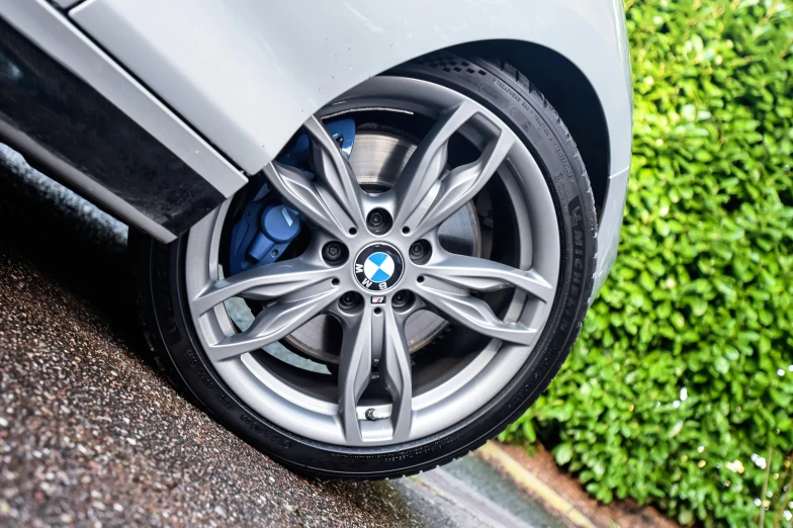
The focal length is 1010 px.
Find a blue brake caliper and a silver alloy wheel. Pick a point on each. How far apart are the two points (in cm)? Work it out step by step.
Blue brake caliper: at (275, 213), depth ≈ 133.0 cm
Silver alloy wheel: at (422, 280), depth ≈ 132.6 cm
Difference across the image ≈ 21.2 cm
Depth difference = 133.0 − 132.6 = 0.4 cm
Total distance = √(difference across the image² + depth difference²) = √(21.2² + 0.4²) = 21.2 cm
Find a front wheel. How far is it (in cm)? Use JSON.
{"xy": [385, 276], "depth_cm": 130.3}
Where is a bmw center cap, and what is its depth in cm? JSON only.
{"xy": [378, 267], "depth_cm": 129.5}
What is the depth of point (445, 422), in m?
1.386
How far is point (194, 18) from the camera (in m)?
1.079
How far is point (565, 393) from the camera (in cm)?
193.8
